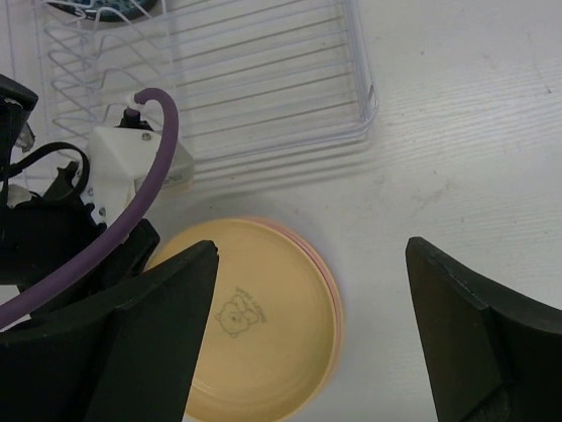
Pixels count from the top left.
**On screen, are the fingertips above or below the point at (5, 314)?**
Above

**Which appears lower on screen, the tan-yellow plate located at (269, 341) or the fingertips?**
The tan-yellow plate located at (269, 341)

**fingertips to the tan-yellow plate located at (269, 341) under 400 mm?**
Yes

